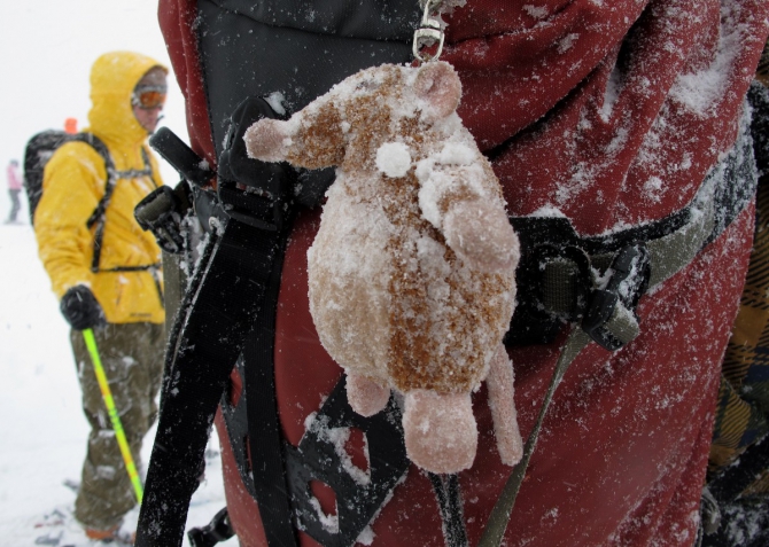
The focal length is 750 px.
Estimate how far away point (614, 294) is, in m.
0.787
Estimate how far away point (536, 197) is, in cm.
82.9
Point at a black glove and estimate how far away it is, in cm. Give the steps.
Pixel: (82, 309)
Edges: (67, 291), (98, 326)
Size in pixels = sqrt((98 - 67)^2 + (326 - 291)^2) = 47 px
Physical size ≈ 15.7 cm
Distance from the camera = focal length * physical size / size in pixels = 750 * 15.7 / 47 = 250.5 cm
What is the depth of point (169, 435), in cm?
98.8
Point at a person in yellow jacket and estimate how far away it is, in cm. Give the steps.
Pixel: (110, 272)
Edges: (107, 537), (114, 52)
Size in pixels = sqrt((114 - 107)^2 + (537 - 52)^2) = 485 px
Physical size ≈ 179.6 cm
Distance from the camera = focal length * physical size / size in pixels = 750 * 179.6 / 485 = 277.7 cm
